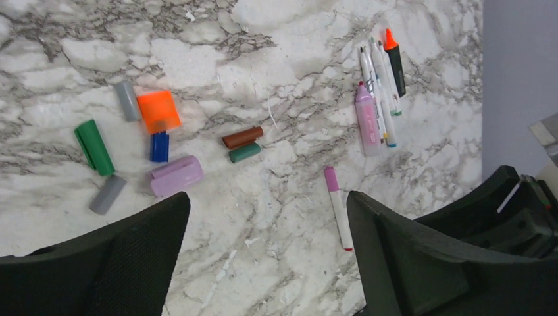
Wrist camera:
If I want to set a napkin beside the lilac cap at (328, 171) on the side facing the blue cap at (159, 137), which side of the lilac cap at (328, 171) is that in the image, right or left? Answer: left
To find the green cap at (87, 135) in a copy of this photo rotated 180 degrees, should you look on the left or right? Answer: right
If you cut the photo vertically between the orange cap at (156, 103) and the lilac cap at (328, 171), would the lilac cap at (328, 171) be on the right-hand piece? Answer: yes
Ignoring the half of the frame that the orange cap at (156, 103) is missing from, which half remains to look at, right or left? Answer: left
